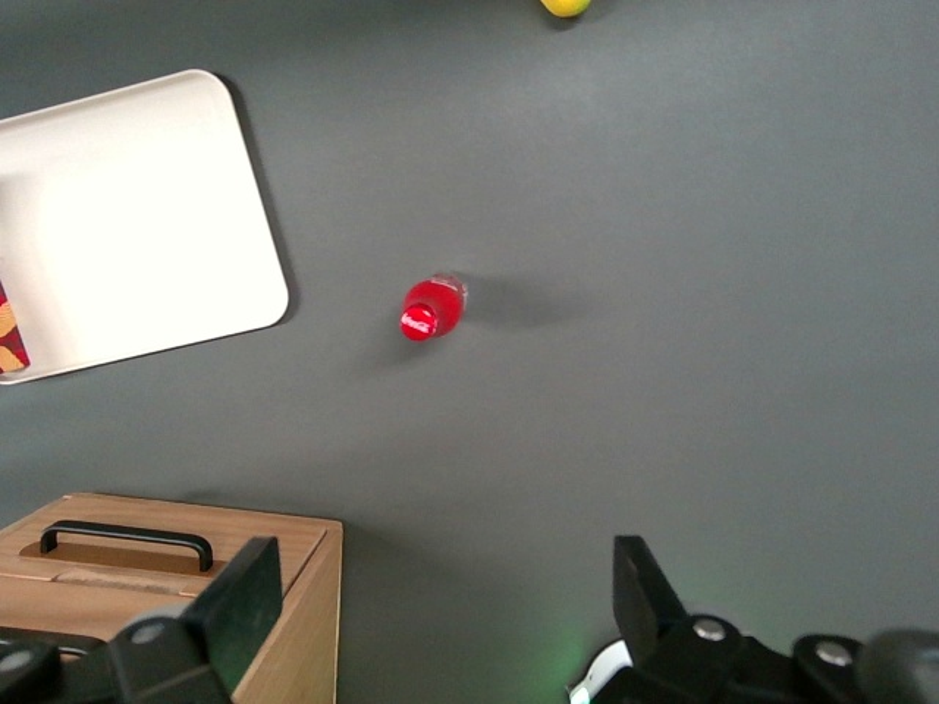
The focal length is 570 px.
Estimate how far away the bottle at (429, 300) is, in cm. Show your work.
True size ≈ 5.4 cm
Opposite edges: (420, 282), (446, 333)
Size in the image = √((446 - 420)² + (333 - 282)²) = 57 px
Distance from the camera = focal length × true size / size in the image = 570 × 5.4 / 57 = 54.0 cm
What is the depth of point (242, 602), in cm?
11.8
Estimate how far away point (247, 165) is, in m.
0.578
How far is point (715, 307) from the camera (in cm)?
59.9
